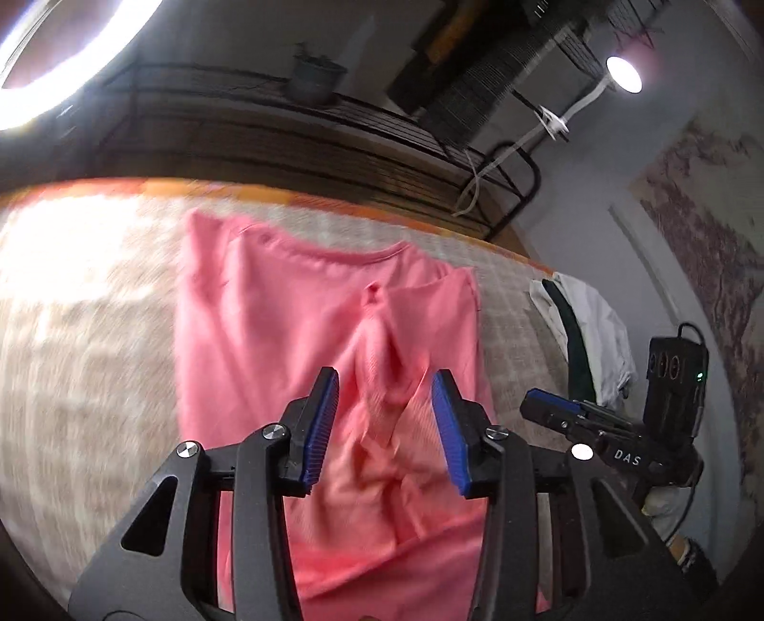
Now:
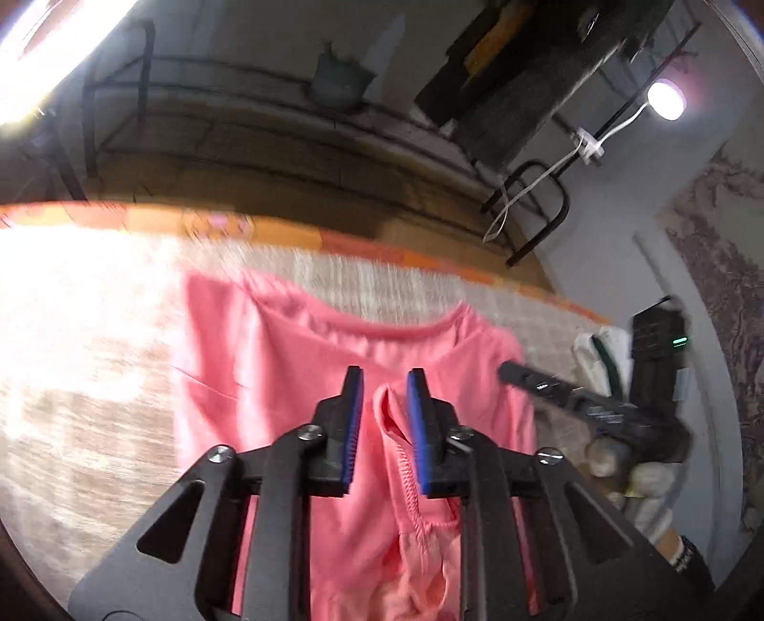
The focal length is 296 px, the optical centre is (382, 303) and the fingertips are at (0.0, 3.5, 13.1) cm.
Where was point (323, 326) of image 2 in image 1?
[289, 250]
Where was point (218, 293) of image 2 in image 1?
[212, 225]
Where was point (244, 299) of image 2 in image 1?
[229, 232]
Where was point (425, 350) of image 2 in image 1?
[371, 270]
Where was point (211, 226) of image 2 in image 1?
[209, 191]
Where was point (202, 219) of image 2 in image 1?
[203, 187]
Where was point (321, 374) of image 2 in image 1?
[285, 280]
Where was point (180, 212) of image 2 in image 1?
[186, 183]
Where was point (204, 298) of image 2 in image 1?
[201, 228]
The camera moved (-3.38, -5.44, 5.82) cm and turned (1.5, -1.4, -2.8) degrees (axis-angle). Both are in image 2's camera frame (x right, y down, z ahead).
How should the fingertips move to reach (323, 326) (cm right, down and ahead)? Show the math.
Same point in image 1: (289, 250)
Lens distortion: small
With the camera's turn undone = (289, 250) rotated by (-1.5, 1.4, 2.8) degrees = (300, 254)
Disparity in y = 254 - 326 = -72 px
Pixels from centre = 254 - 303 = -49 px
Depth = (focal length * move down - pixels from centre * move ahead) / disparity = (296 * (-5.44) - (-49) * 5.82) / (-72) = (-1610.24 - (-285.18)) / (-72) = -1325.06 / (-72) = 18.4 cm
Right of the camera = (x - centre x) * depth / focal length = (323 - 382) * 18.4 / 296 = -3.7 cm
Down from the camera = (y - centre y) * depth / focal length = (326 - 303) * 18.4 / 296 = 1.4 cm
Offset = (right, down, depth) - fingertips = (-3.7, 1.4, 18.4) - (0.0, 3.5, 13.1) = (-3.7, -2.1, 5.3) cm
Between the fingers? no
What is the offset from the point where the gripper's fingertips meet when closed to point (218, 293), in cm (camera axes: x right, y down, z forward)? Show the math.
Same point in image 1: (212, 225)
Lens distortion: too large to triangulate
Depth by eye: about 13.4 cm
Right of the camera: about -8.4 cm
Down from the camera: about -0.6 cm
Offset = (right, down, depth) - fingertips = (-8.4, -0.6, 13.4) - (0.0, 3.5, 13.1) = (-8.4, -4.1, 0.3) cm
Between the fingers? no
